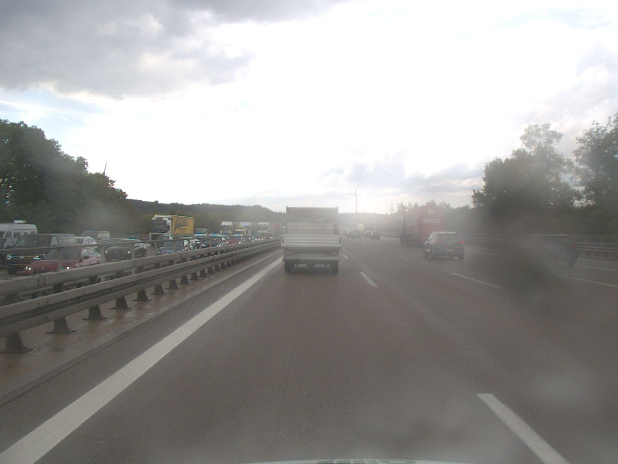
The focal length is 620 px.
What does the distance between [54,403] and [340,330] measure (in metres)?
4.99

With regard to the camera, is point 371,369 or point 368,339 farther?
point 368,339

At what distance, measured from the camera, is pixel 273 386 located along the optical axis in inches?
246

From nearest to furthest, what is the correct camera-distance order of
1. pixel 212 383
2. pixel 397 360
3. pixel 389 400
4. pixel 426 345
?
pixel 389 400 < pixel 212 383 < pixel 397 360 < pixel 426 345

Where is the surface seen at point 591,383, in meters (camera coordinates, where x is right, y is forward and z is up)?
(2.90, 6.29, -1.48)

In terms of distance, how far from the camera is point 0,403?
5.54m

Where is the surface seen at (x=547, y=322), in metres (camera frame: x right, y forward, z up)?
(4.17, 10.76, -1.50)

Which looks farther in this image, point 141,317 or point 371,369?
point 141,317

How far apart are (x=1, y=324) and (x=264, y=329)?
13.9ft

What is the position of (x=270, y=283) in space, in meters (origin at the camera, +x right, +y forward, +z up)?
(-1.11, 18.37, -1.44)

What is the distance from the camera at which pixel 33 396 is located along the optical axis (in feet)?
19.4

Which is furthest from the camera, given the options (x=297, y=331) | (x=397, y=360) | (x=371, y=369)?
(x=297, y=331)

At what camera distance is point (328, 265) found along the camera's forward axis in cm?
2126

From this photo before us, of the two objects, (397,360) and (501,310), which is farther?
(501,310)

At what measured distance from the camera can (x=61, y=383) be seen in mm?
6409

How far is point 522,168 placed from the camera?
7742 cm

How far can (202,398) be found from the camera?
19.3ft

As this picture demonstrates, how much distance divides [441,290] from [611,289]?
4810 millimetres

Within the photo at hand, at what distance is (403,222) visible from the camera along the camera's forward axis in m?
61.0

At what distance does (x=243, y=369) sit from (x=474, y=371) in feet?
8.52

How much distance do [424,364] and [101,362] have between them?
149 inches

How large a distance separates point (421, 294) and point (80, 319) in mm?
8222

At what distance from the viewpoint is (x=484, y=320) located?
35.3 ft
